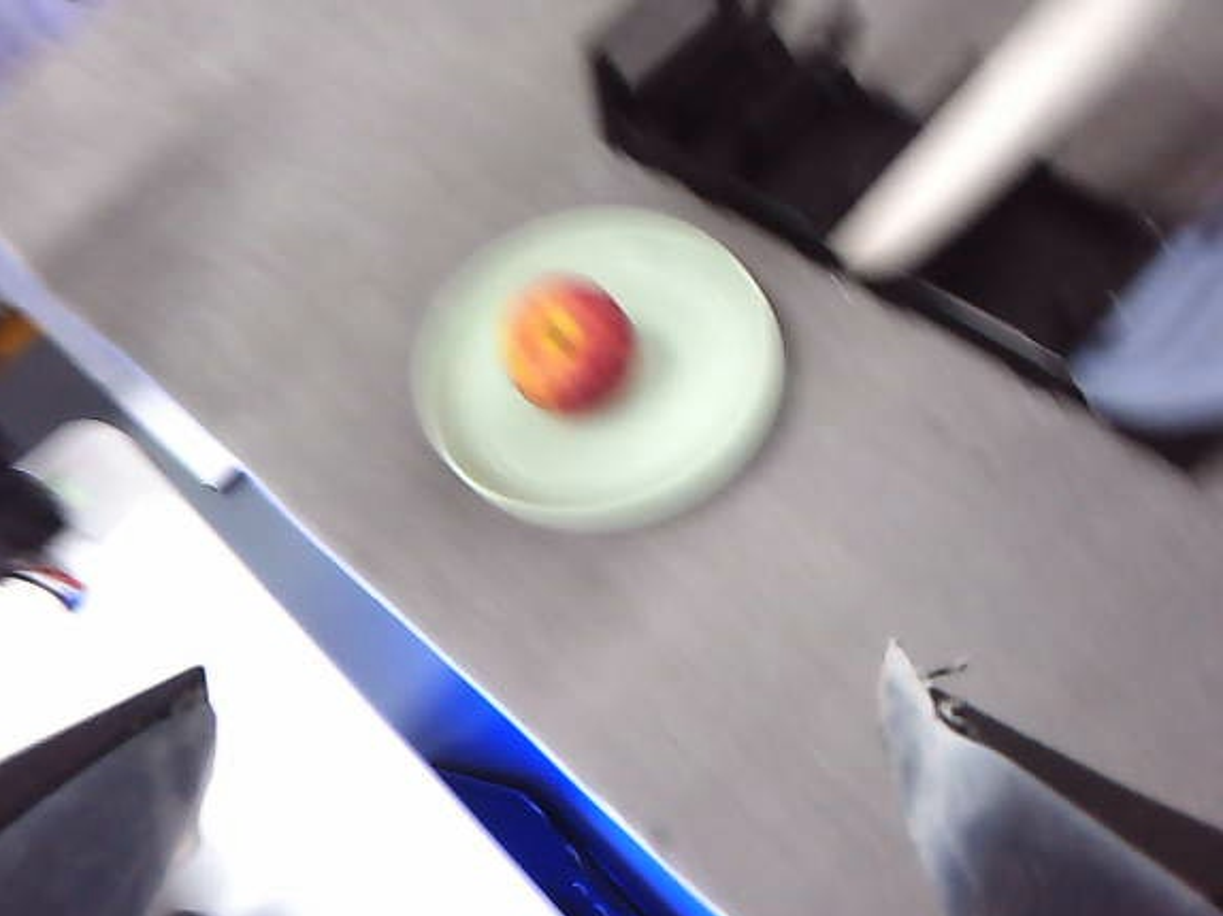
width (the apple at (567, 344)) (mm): 69
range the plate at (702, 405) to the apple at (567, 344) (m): 0.091
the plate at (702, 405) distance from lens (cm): 53.7
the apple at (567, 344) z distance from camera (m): 0.494
